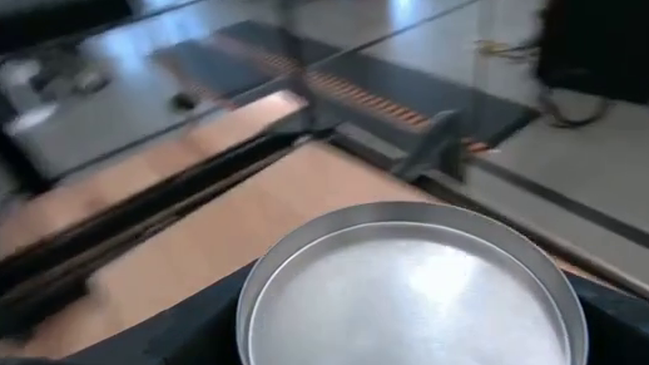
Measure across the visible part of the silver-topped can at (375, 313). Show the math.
Actual size ~ 6.9 cm
Opposite edges: (237, 313), (584, 313)
Apparent size = 584 - 237 = 347 px
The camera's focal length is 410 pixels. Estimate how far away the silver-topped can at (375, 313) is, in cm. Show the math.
Depth = focal length * actual size / apparent size = 410 * 6.9 / 347 = 8.2 cm
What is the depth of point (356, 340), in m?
0.082
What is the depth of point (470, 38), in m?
2.814
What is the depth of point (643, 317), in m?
0.070
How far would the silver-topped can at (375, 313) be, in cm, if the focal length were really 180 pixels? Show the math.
Depth = focal length * actual size / apparent size = 180 * 6.9 / 347 = 3.6 cm
